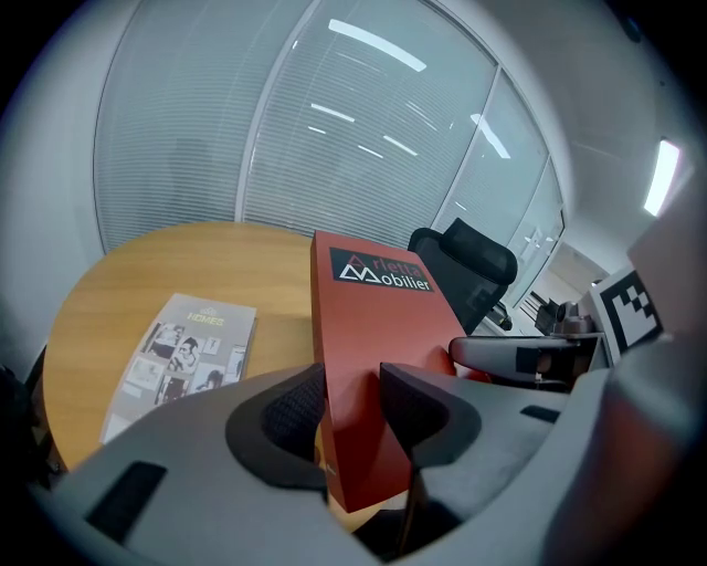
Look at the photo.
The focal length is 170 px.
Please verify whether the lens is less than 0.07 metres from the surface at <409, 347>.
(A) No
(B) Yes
A
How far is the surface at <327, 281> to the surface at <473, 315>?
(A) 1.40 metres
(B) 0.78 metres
B
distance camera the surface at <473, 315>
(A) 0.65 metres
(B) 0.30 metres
A
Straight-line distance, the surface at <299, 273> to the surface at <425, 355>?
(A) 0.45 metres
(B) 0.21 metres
A
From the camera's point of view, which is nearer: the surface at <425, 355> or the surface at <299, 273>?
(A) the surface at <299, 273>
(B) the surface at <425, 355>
B
